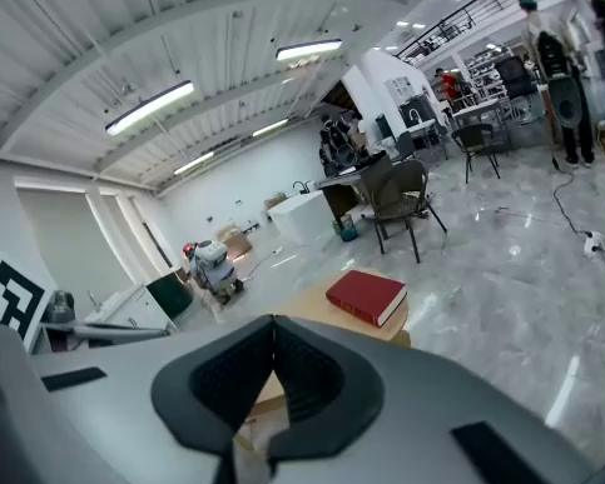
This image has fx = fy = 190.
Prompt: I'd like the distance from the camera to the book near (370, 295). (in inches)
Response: 26.5 in

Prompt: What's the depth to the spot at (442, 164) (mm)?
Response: 2915 mm

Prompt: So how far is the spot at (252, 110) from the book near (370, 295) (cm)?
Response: 485.1 cm

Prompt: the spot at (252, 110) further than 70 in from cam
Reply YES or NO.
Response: YES

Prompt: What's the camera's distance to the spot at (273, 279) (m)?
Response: 2.292 m

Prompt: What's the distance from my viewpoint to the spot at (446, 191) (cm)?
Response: 208.3 cm

